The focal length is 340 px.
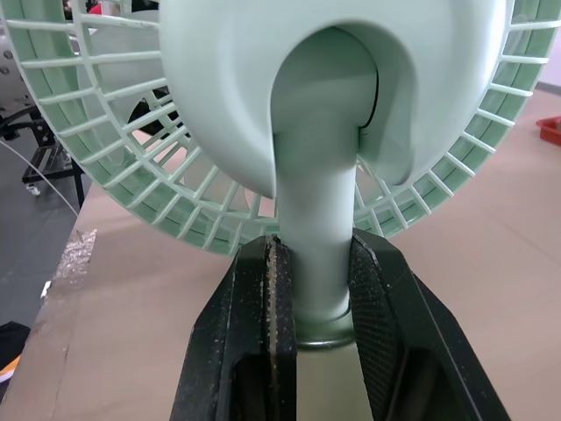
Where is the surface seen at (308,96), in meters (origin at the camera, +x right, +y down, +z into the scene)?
(0.005, -0.021, 0.062)

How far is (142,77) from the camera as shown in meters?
0.094

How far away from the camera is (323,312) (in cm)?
9.2

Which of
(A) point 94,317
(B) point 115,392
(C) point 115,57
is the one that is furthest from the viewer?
(A) point 94,317

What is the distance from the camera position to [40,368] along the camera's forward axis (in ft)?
0.659

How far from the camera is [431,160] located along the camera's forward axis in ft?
0.202

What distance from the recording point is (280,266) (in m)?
0.072

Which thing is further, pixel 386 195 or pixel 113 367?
pixel 113 367

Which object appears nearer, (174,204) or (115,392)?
(174,204)

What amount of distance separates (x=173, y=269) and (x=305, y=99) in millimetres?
235

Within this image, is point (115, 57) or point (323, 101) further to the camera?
point (115, 57)

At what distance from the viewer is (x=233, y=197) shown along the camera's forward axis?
0.336ft

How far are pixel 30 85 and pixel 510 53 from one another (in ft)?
0.419

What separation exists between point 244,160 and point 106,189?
5.4 cm

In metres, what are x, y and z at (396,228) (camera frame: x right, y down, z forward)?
(0.037, 0.005, 0.112)

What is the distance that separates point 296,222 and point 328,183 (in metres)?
0.012

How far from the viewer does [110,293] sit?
251 mm

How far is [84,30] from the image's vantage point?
0.264ft

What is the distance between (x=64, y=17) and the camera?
0.081 meters

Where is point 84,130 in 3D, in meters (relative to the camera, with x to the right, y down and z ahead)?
(-0.051, -0.021, 0.088)

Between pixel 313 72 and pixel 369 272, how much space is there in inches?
1.61

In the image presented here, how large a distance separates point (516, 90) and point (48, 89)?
12.5 centimetres

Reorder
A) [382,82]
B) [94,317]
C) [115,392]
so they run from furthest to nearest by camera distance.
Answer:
1. [94,317]
2. [115,392]
3. [382,82]
